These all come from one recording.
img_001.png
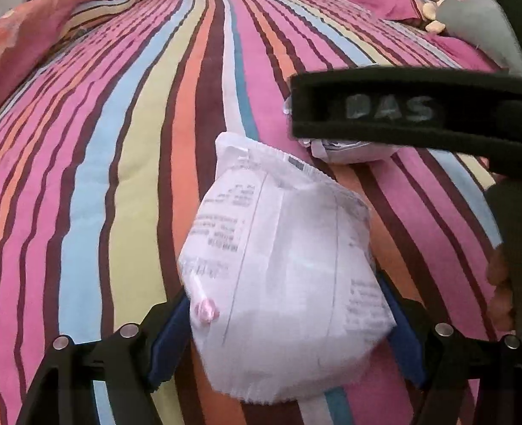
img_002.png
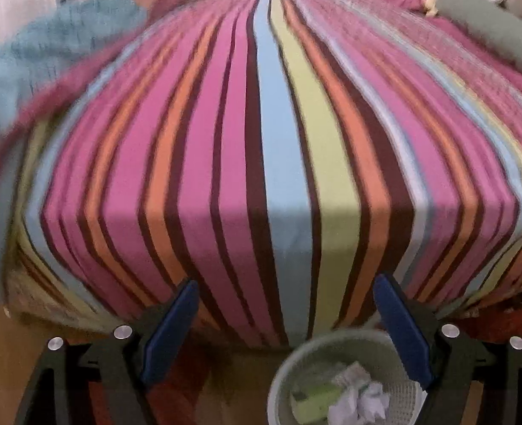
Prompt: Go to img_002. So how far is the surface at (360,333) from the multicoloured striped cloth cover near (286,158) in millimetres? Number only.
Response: 307

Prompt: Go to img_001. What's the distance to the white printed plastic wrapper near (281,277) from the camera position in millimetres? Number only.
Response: 83

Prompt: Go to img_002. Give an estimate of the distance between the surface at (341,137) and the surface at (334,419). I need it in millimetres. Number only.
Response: 461

